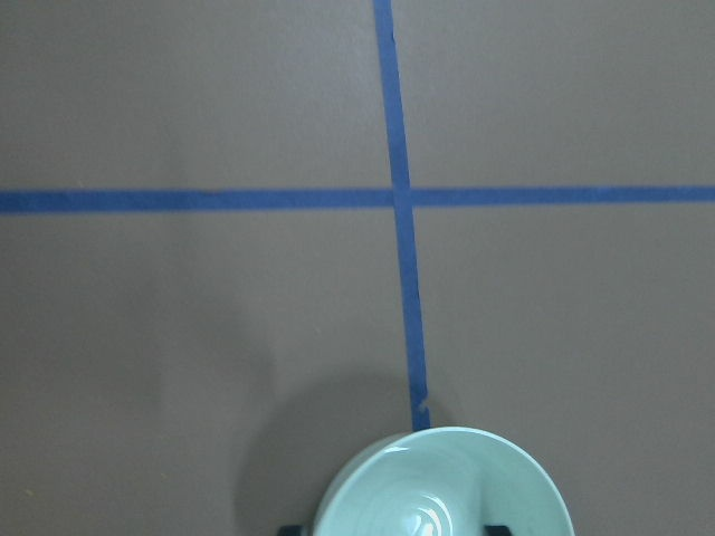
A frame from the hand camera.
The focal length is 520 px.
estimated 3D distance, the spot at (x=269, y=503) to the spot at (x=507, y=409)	134 mm
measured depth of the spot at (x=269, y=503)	245 mm
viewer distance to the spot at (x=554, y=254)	300 mm
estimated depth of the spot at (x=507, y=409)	284 mm
